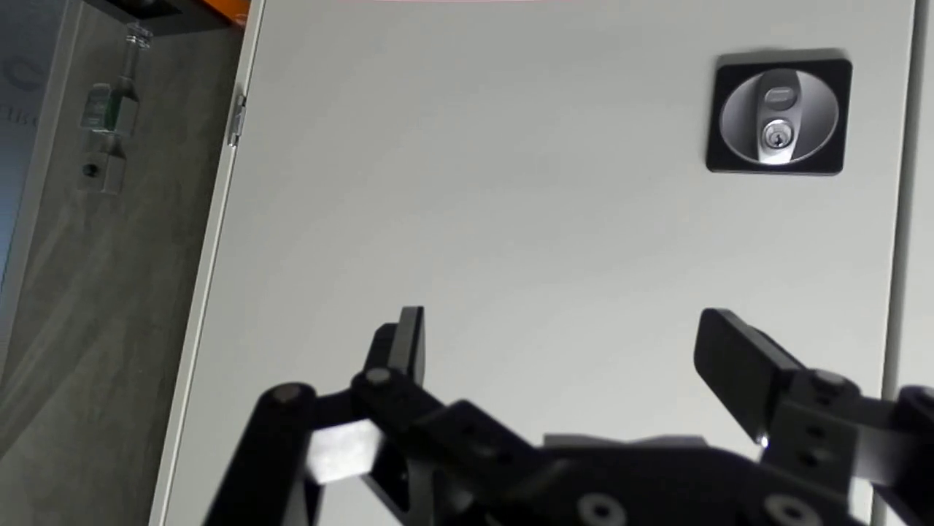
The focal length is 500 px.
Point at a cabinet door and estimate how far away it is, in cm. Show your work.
Pixel: (511, 212)
Edge pixels: (201, 263), (890, 263)
Apparent size = 890 − 201 = 689 px
Actual size ≈ 63.4 cm
Distance = focal length × actual size / apparent size = 500 × 63.4 / 689 = 46.0 cm
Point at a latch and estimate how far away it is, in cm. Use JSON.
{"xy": [779, 103], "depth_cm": 35.9}
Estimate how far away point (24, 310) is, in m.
1.214
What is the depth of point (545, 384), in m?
0.411
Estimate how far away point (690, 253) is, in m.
0.381
